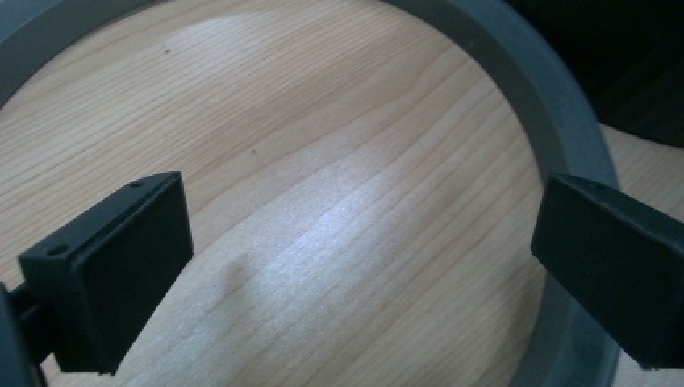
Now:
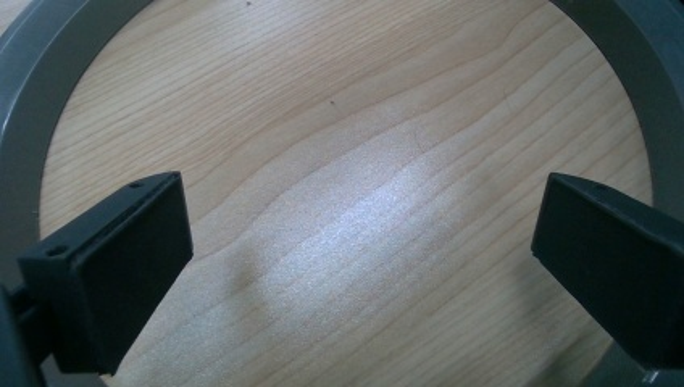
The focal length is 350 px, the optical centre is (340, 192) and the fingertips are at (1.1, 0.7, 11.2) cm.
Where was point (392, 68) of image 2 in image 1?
[312, 113]
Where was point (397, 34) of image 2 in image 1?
[316, 79]
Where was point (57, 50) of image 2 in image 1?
out of view
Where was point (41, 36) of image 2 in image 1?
out of view
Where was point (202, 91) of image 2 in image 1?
[118, 144]
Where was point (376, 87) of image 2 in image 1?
[297, 134]
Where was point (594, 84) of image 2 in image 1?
[496, 121]
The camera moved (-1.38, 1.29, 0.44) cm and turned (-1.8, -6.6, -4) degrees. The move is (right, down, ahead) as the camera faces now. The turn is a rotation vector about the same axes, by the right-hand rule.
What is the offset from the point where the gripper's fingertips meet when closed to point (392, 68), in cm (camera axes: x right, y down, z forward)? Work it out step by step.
Match in image 1: (312, 113)
Lens distortion: small
Corrected for the turn = (312, 113) rotated by (1.8, 6.6, 4) degrees = (358, 101)
Disparity in x = 358 - 392 = -34 px
Pixels from centre = 358 - 340 = 18 px
Depth = (focal length * move right - pixels from centre * move ahead) / disparity = (350 * (-1.38) - 18 * 0.44) / (-34) = (-483 - 7.92) / (-34) = -490.92 / (-34) = 14.4 cm
Right of the camera = (x - centre x) * depth / focal length = (392 - 340) * 14.4 / 350 = 2.1 cm
Down from the camera = (y - centre y) * depth / focal length = (68 - 192) * 14.4 / 350 = -5.1 cm
Offset = (right, down, depth) - fingertips = (2.1, -5.1, 14.4) - (1.1, 0.7, 11.2) = (1.0, -5.8, 3.2) cm
Would closing now pinch that exact spot? no
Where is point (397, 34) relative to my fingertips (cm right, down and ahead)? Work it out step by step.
Match in image 1: (316, 79)
Lens distortion: small
Corrected for the turn = (316, 79) rotated by (1.8, 6.6, 4) degrees = (365, 67)
Disparity in y = 67 - 34 = 33 px
Pixels from centre = 67 - 192 = -125 px
Depth = (focal length * move down - pixels from centre * move ahead) / disparity = (350 * 1.29 - (-125) * 0.44) / 33 = (451.5 - (-55)) / 33 = 506.5 / 33 = 15.3 cm
Right of the camera = (x - centre x) * depth / focal length = (397 - 340) * 15.3 / 350 = 2.5 cm
Down from the camera = (y - centre y) * depth / focal length = (34 - 192) * 15.3 / 350 = -6.9 cm
Offset = (right, down, depth) - fingertips = (2.5, -6.9, 15.3) - (1.1, 0.7, 11.2) = (1.4, -7.6, 4.1) cm
Would closing now pinch that exact spot? no
